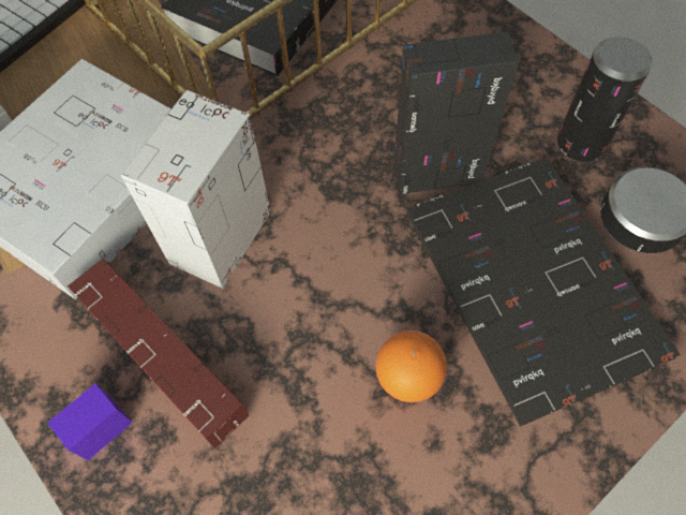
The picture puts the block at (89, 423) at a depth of 54.8 cm.
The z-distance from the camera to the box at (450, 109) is 58.7 cm.
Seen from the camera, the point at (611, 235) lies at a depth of 66.6 cm.
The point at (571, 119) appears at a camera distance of 67.6 cm.
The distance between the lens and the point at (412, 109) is 57.9 cm.
